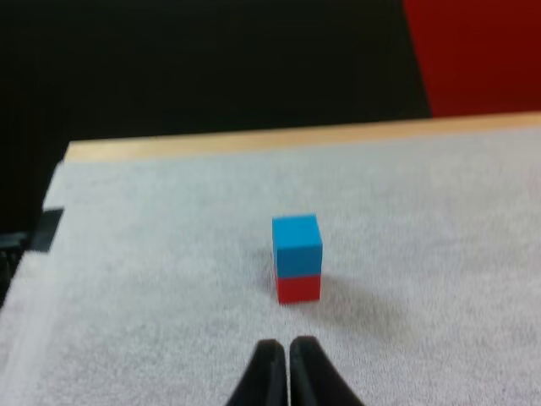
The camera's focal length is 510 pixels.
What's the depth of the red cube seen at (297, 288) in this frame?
The red cube seen at (297, 288) sits about 18.0 inches away.
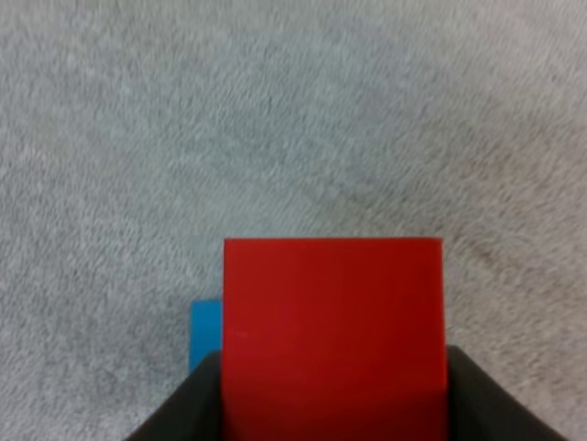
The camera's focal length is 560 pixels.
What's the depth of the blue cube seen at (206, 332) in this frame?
The blue cube seen at (206, 332) sits about 7.5 inches away.
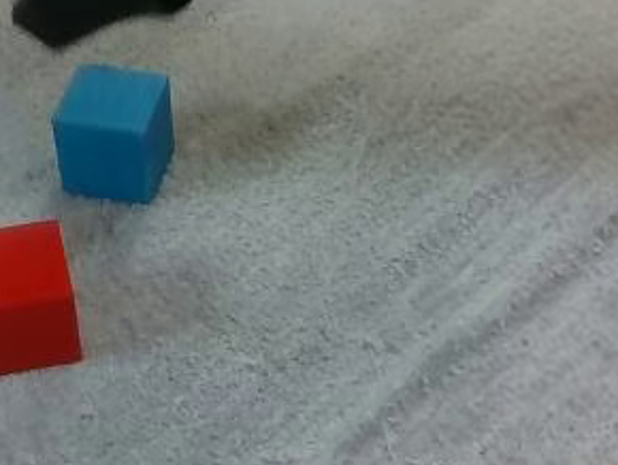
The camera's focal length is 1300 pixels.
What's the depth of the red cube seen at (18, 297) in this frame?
The red cube seen at (18, 297) sits about 17.9 inches away.
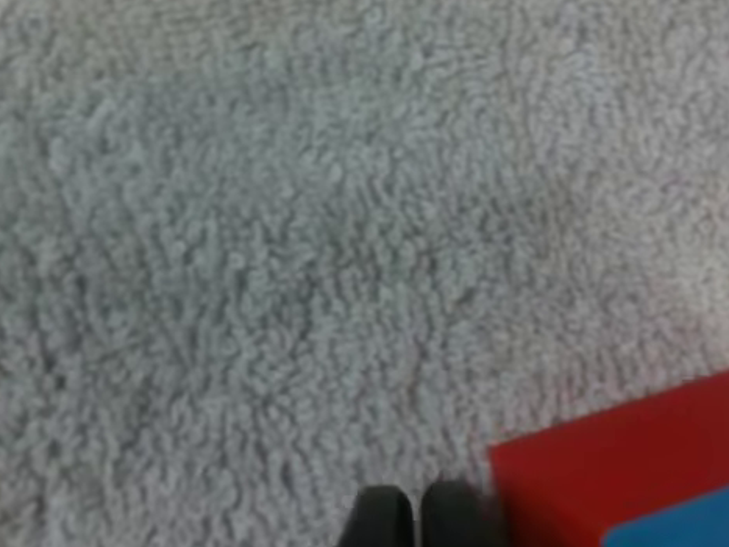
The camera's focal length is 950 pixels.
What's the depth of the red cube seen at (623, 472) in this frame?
The red cube seen at (623, 472) sits about 4.1 inches away.
